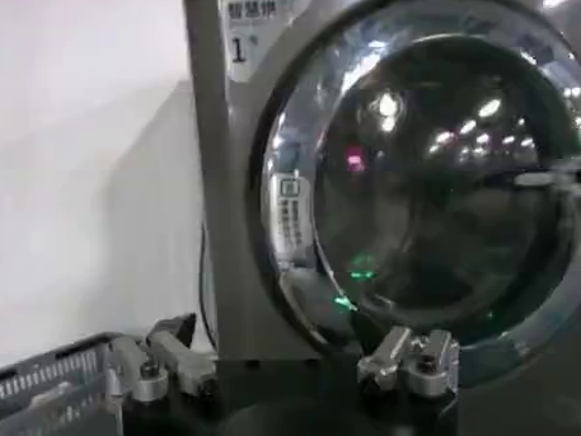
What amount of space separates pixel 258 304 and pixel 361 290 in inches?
6.31

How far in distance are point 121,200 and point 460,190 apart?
0.970 m

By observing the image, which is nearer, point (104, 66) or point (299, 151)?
point (299, 151)

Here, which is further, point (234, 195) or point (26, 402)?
point (26, 402)

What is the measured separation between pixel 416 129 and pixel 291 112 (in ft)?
0.699

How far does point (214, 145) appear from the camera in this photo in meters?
0.580

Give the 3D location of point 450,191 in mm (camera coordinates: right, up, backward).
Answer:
(247, 41, -673)

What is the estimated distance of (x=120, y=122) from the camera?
1.251 metres

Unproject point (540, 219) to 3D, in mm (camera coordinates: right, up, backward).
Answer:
(381, -2, -669)

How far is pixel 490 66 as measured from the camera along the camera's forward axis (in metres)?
0.621

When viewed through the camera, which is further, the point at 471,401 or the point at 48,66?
the point at 48,66

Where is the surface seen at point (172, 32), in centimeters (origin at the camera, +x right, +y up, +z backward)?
(-37.0, 57.7, -128.6)

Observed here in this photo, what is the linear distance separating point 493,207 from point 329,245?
10.60 inches

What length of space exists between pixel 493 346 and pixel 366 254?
0.225 metres

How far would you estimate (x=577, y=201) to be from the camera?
2.137 feet

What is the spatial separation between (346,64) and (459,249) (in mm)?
338

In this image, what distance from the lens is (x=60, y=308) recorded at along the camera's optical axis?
1.194 m

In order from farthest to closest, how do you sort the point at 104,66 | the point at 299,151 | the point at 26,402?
the point at 104,66 > the point at 26,402 > the point at 299,151

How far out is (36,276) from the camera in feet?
3.863

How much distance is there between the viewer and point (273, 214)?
21.65 inches

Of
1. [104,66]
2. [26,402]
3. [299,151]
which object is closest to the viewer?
[299,151]

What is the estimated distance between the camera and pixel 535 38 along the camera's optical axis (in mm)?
611

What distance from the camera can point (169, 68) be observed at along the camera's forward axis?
1.289 meters
